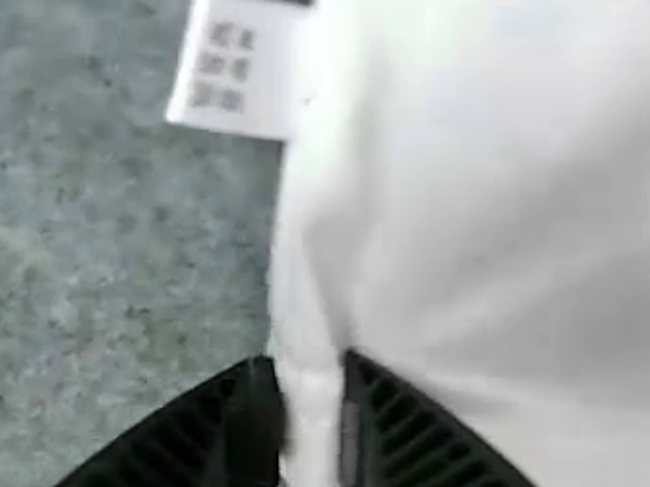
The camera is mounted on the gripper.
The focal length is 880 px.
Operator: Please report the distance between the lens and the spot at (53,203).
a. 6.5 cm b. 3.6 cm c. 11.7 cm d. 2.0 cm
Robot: c
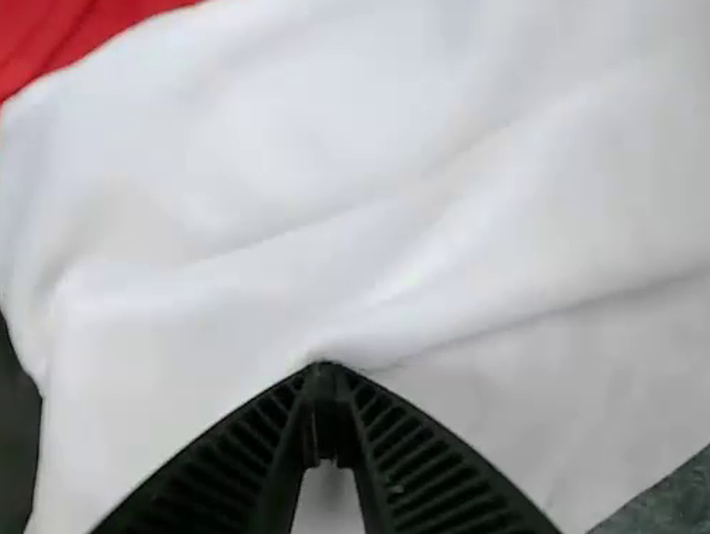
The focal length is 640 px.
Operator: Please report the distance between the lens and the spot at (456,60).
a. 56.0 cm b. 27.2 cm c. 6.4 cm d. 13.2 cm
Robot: d
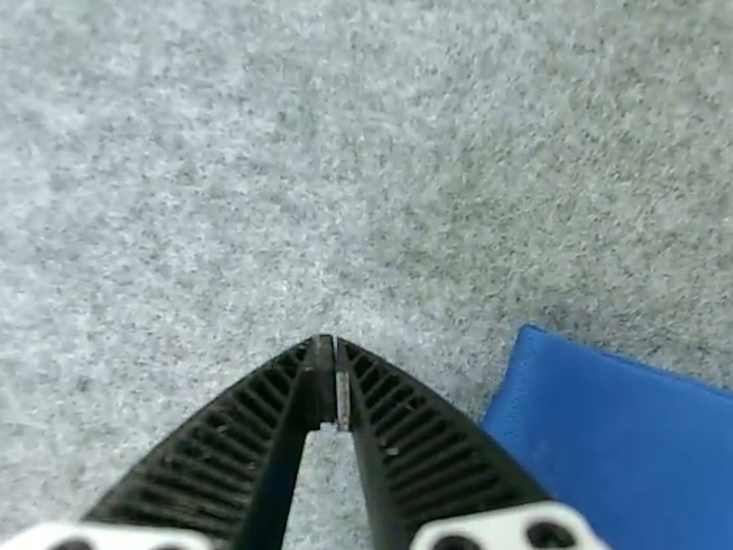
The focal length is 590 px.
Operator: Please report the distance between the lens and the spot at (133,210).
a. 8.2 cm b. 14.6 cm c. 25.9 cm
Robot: b
